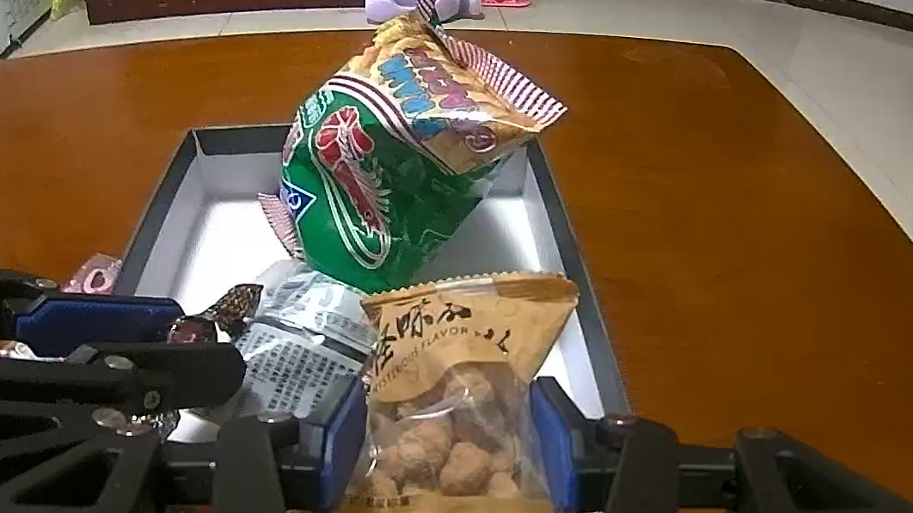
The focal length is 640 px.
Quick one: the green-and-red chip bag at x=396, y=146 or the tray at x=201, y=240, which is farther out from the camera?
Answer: tray
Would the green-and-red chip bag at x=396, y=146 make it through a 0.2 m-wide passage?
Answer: yes
